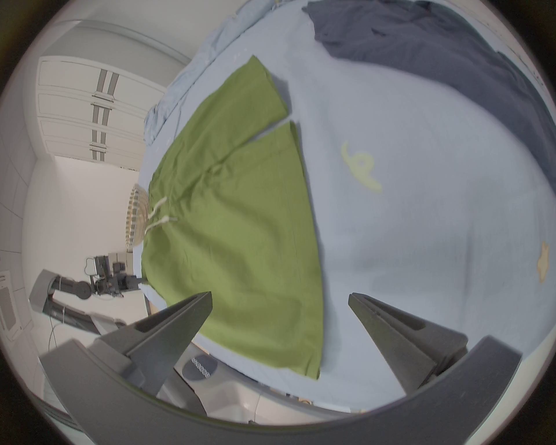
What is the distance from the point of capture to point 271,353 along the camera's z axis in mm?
127

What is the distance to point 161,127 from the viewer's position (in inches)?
24.50

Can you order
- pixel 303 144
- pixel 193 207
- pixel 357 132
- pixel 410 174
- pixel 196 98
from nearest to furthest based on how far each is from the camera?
pixel 410 174
pixel 357 132
pixel 303 144
pixel 193 207
pixel 196 98

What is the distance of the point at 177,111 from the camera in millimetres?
471

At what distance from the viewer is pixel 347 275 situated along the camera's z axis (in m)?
0.107

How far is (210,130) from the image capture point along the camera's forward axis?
17.9 cm

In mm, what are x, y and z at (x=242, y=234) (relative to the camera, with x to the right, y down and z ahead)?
(-39, 14, 165)

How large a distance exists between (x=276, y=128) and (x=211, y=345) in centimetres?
33.5

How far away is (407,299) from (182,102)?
82.0 centimetres

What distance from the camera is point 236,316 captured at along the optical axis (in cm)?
15.2

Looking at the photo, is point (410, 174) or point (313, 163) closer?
point (410, 174)

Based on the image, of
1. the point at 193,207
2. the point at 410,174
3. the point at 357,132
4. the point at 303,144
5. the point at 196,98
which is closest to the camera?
the point at 410,174

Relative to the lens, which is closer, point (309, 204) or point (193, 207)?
point (309, 204)

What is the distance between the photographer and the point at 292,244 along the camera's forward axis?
5.19 inches

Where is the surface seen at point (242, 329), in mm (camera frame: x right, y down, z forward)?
(-39, 118, 143)

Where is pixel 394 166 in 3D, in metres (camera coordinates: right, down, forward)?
(0.090, -0.043, 0.093)

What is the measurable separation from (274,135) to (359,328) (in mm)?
198

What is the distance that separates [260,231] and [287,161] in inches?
2.95

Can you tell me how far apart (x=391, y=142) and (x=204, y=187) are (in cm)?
24.6

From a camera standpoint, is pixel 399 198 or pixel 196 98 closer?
pixel 399 198

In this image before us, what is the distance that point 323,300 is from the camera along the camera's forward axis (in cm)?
11.4

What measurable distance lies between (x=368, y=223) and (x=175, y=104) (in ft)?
2.980

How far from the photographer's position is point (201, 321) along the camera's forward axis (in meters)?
0.074
